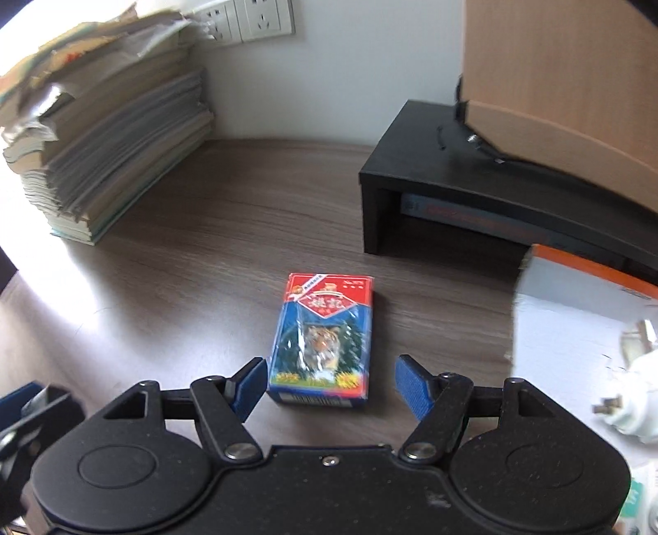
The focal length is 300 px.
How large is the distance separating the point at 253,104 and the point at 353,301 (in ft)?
1.259

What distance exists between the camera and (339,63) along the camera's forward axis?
31.8cm

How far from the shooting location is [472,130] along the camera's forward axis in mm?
191

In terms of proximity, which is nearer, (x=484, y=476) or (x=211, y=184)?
(x=484, y=476)

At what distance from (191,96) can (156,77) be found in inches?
2.90

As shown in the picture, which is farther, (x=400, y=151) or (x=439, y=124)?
(x=439, y=124)

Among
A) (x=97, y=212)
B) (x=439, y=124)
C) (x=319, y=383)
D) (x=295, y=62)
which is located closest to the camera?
(x=319, y=383)

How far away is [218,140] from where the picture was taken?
0.466 metres

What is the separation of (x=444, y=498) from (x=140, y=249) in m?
0.351

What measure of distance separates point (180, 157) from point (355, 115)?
0.938ft

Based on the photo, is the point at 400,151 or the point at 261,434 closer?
the point at 261,434

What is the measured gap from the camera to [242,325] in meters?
0.218

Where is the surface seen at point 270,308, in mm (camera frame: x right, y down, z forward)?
(-44, 15, 226)

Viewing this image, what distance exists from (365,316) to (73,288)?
337 mm

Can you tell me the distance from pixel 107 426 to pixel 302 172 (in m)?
0.345

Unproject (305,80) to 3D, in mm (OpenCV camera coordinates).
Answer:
(-34, -285, 352)

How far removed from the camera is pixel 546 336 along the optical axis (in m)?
0.180

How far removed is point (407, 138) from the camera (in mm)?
226

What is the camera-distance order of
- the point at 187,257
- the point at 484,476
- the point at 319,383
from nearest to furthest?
the point at 484,476
the point at 319,383
the point at 187,257

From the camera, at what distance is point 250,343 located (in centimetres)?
20.8

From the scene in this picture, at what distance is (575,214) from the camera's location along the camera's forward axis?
0.155 metres

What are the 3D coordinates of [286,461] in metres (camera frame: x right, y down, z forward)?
(-0.009, 0.034, 0.054)

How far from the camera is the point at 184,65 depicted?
14.32 inches
